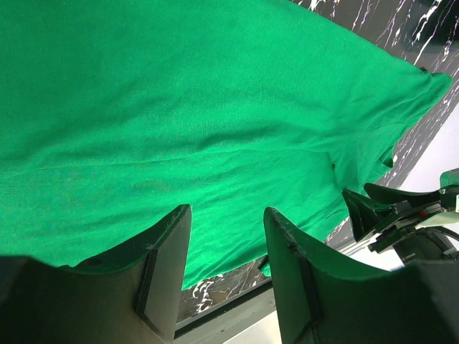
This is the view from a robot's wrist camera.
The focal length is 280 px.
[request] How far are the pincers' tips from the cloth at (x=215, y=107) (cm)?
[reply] About 9.3 centimeters.
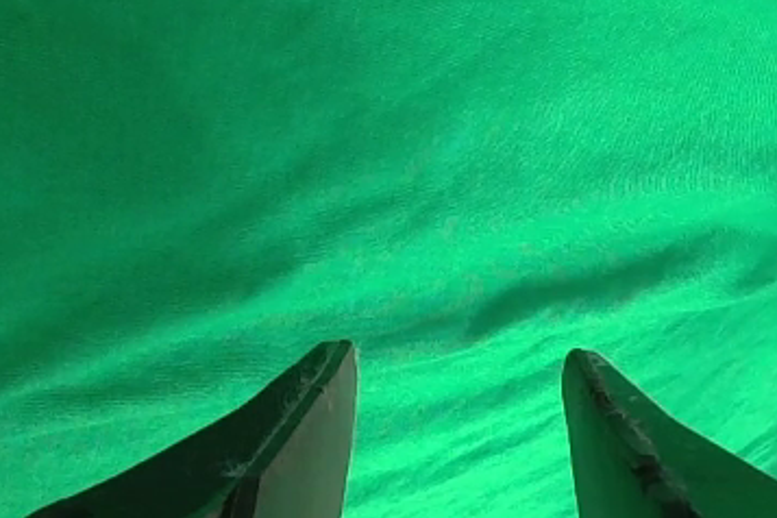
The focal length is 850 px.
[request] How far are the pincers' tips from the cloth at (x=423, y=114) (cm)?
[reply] About 4.5 centimeters.
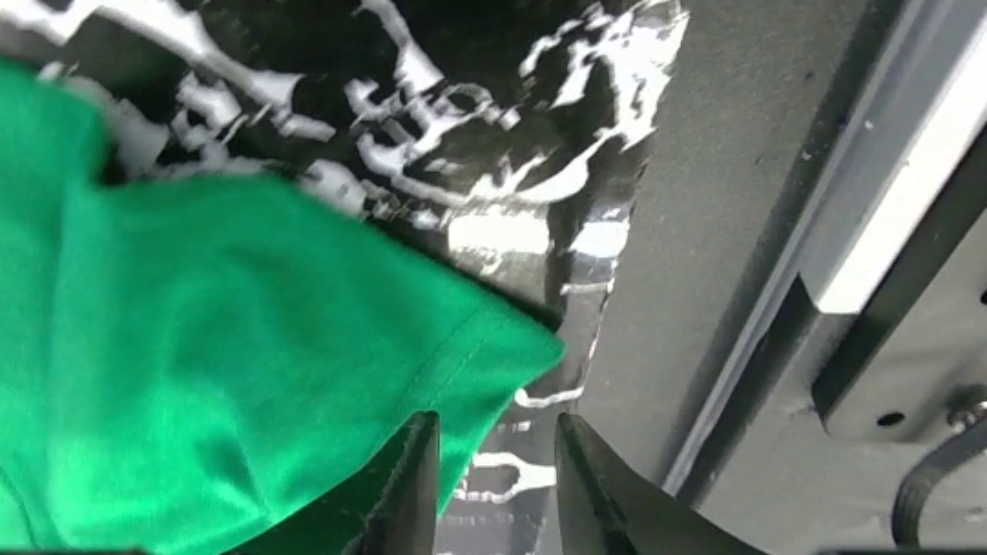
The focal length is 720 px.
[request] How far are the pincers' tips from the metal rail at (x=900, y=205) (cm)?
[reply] About 8.8 centimeters.
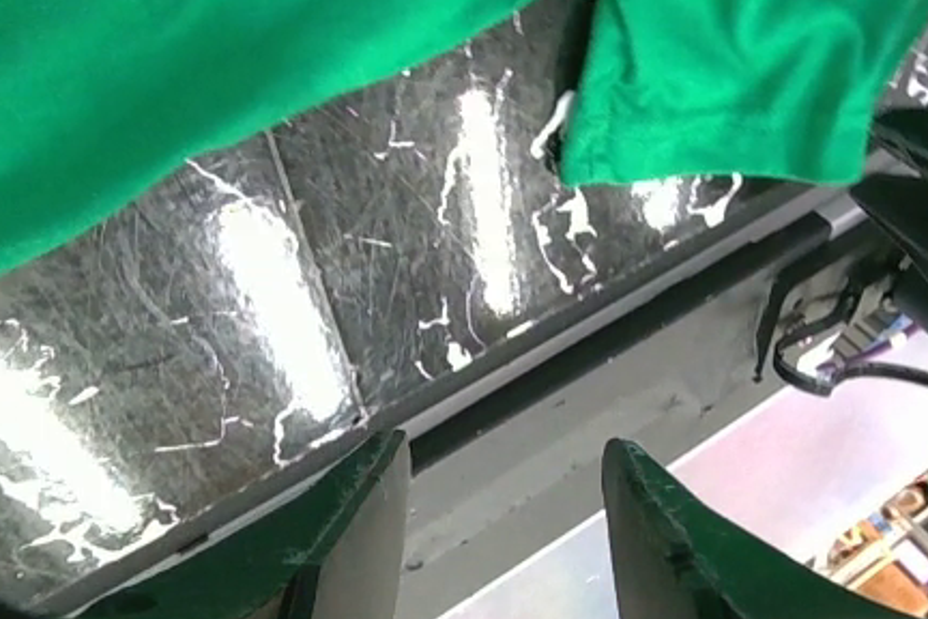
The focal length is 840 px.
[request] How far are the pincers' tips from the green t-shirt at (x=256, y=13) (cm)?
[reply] About 8.9 centimeters.
